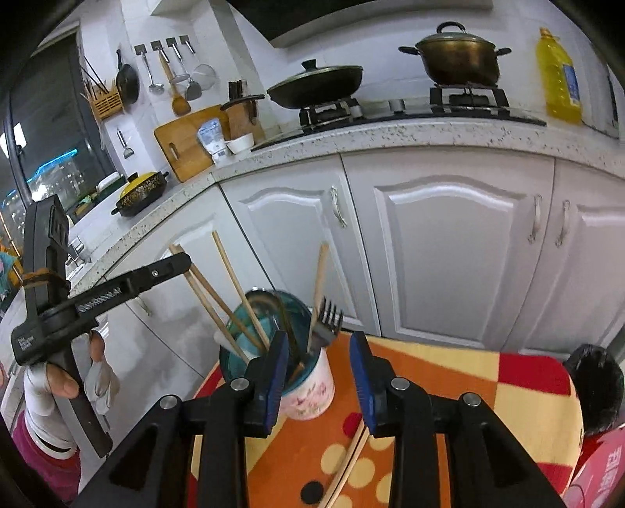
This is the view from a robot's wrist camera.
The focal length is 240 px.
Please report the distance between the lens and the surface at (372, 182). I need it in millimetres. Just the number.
472
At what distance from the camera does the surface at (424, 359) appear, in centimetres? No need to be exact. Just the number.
30
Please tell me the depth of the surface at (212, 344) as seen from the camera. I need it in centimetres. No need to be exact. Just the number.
78
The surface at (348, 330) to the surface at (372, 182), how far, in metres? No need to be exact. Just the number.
0.63
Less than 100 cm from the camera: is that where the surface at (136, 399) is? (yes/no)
Yes
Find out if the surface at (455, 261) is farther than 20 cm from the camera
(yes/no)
Yes
